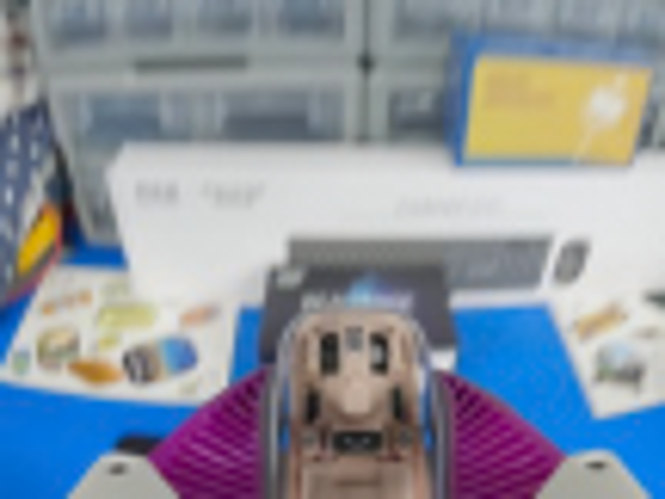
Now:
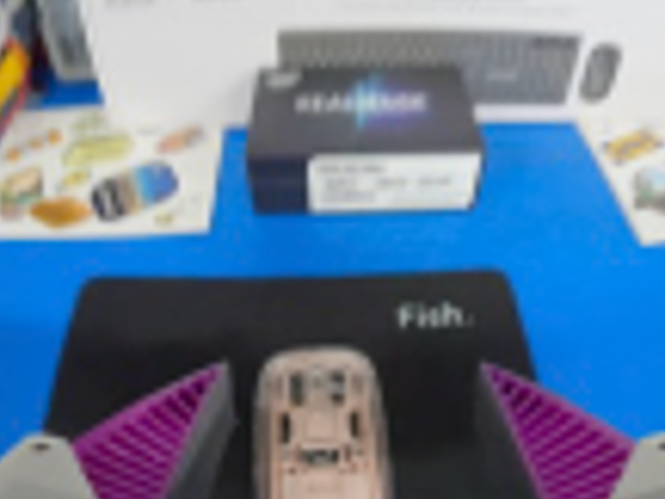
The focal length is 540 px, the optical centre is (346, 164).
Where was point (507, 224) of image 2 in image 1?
hidden
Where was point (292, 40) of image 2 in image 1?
[299, 243]
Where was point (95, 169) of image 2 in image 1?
[125, 335]
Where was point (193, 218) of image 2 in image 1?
[212, 389]
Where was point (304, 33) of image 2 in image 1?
[310, 239]
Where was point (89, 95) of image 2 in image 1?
[115, 259]
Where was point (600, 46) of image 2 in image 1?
[569, 243]
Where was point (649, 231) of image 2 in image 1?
[604, 404]
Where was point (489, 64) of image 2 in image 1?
[470, 262]
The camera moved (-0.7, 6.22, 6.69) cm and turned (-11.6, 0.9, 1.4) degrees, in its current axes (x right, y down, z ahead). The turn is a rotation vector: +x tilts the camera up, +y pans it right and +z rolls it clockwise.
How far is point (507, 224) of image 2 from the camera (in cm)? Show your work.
Same point in image 1: hidden, so can't triangulate
Estimated depth ≈ 34.2 cm
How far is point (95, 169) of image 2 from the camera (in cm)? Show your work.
Same point in image 1: (125, 335)
Lens distortion: too large to triangulate
Estimated depth ≈ 38.2 cm
